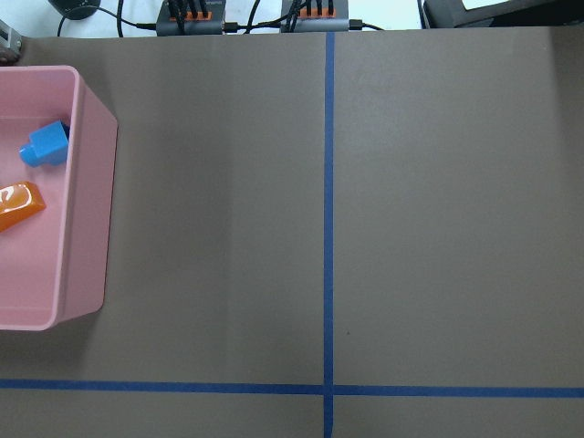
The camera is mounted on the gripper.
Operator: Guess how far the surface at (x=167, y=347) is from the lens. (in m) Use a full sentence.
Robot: The surface at (x=167, y=347) lies at roughly 0.45 metres from the camera.
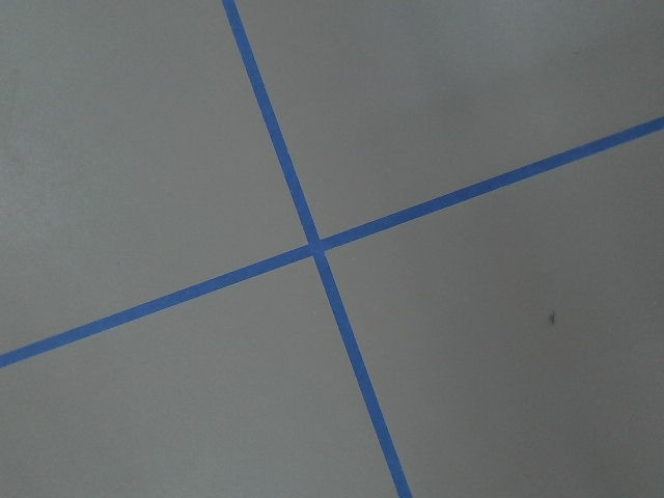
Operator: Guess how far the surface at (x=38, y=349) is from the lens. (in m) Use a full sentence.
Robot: The surface at (x=38, y=349) lies at roughly 0.40 metres from the camera.
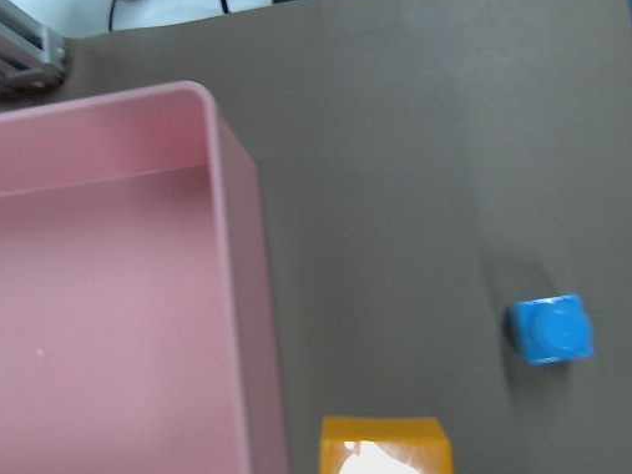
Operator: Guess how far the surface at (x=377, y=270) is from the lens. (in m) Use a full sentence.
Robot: The surface at (x=377, y=270) lies at roughly 0.35 metres from the camera.
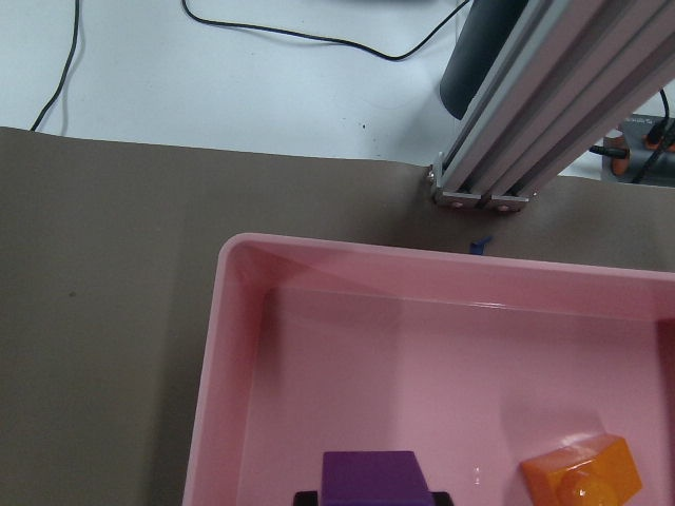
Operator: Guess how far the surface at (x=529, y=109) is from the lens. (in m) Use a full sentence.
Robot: The surface at (x=529, y=109) lies at roughly 0.23 metres from the camera.
